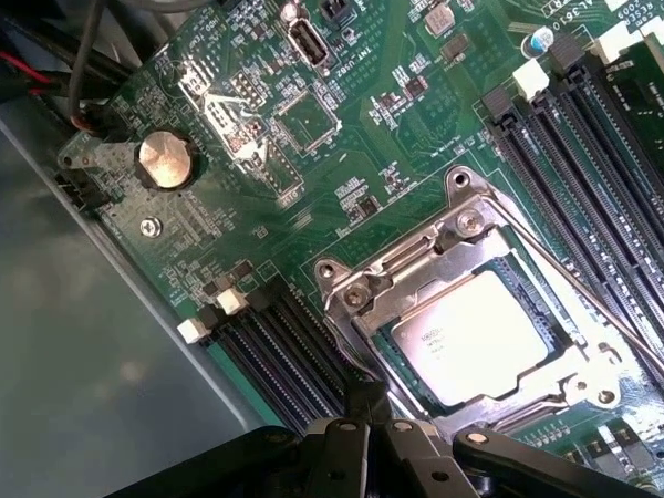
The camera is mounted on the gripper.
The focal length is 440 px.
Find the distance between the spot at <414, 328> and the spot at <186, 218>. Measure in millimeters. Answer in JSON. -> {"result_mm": 94}
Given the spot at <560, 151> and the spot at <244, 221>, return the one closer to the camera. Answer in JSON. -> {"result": "spot at <560, 151>"}
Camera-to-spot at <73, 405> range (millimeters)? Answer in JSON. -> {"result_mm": 187}
